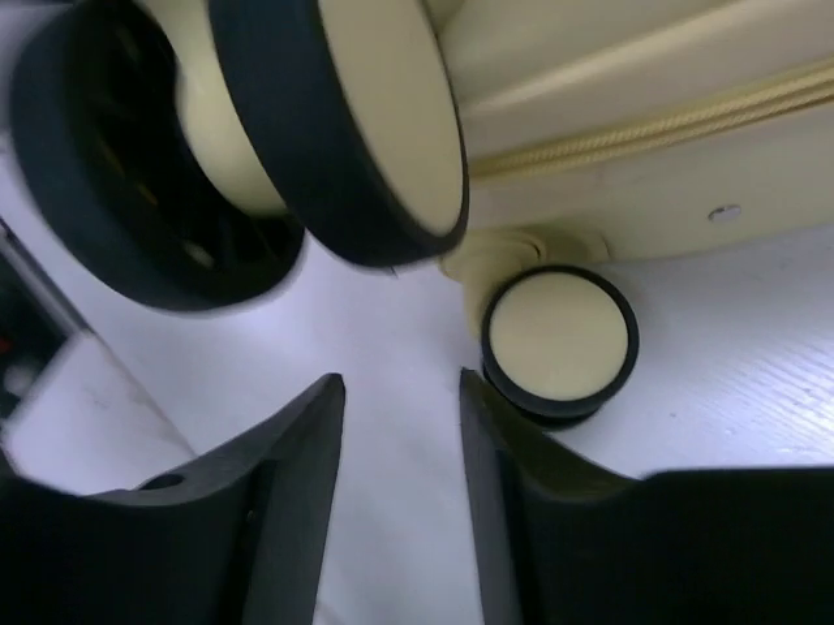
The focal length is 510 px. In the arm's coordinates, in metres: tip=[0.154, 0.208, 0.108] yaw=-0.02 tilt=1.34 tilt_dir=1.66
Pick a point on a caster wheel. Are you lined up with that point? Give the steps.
Caster wheel: pixel (80, 113)
Going straight down, the gripper lands at: (400, 377)
Gap right in the picture ≈ 0.000 m
Gap up in the picture ≈ 0.008 m
Picture right, in the arm's axes = (cos(yaw), sin(yaw)) = (cos(-0.02), sin(-0.02)) = (1.000, -0.020)
Picture up, in the arm's axes = (-sin(yaw), cos(yaw)) = (0.020, 1.000)
Move = gap right × picture right + gap up × picture up = 0.000 × (1.000, -0.020) + 0.008 × (0.020, 1.000) = (0.000, 0.008) m
Target = tip + move = (0.154, 0.208) + (0.000, 0.008) = (0.154, 0.216) m
Distance to move = √(0.000² + 0.008²) = 0.008 m
Lined up (within 0.02 m)? 0.008 < 0.02, so yes
